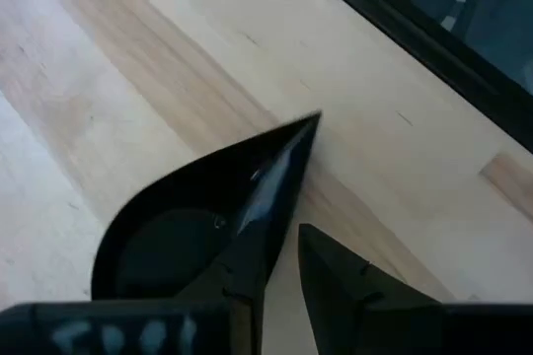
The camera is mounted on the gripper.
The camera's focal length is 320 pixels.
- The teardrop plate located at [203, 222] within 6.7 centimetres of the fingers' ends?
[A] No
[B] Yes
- B
